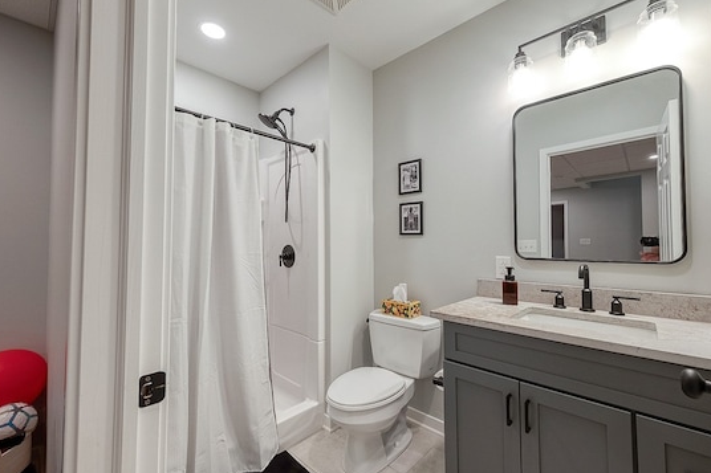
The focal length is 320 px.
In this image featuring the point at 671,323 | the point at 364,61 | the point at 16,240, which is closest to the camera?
the point at 671,323

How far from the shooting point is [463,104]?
197cm

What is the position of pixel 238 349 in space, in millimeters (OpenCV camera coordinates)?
(-628, 598, 1673)

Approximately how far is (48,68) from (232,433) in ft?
7.77

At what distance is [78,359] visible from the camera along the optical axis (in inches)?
21.4

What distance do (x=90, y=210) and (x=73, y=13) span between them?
2.05 feet

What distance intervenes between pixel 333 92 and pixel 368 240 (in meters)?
1.07

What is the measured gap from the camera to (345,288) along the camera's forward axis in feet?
7.22

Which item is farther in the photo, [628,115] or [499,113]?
[499,113]

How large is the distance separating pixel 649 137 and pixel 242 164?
6.40ft

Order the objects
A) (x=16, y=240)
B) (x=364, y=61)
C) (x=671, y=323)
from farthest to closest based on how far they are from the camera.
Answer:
(x=364, y=61)
(x=16, y=240)
(x=671, y=323)

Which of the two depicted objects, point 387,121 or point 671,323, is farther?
point 387,121

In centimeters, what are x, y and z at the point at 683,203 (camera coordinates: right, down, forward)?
(134, -14, 135)

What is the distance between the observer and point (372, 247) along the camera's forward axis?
2.43 m

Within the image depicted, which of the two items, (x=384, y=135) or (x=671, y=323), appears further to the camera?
(x=384, y=135)

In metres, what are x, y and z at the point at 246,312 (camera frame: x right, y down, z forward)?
(-0.60, 0.41, 1.70)

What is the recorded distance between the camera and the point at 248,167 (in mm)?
1773

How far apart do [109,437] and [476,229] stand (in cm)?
183

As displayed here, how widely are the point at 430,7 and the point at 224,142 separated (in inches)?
55.7

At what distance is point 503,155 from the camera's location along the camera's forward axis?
1.82 m

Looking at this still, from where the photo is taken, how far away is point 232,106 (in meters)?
2.59

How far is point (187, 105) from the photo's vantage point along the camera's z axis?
7.54 feet

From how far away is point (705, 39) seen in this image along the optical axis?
4.30ft
